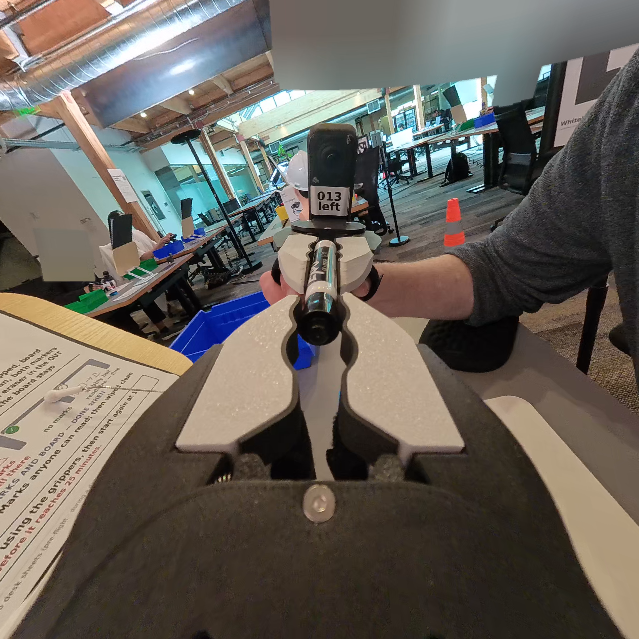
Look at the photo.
**camera to the blue bin at 221,328 distance pls**
The blue bin at 221,328 sits about 69.7 cm away.

**camera to the orange traffic cone at 454,223 distance pls**
The orange traffic cone at 454,223 sits about 137.7 cm away.

**camera to the printed instruction sheet at 45,449 distance pls**
The printed instruction sheet at 45,449 sits about 19.7 cm away.

**camera to the wooden board at 86,325 distance pls**
The wooden board at 86,325 sits about 29.1 cm away.

**camera to the grey table at 553,373 distance pls**
The grey table at 553,373 sits about 33.7 cm away.

**camera to the spot at pixel 422,200 distance pls**
The spot at pixel 422,200 sits about 432.0 cm away.

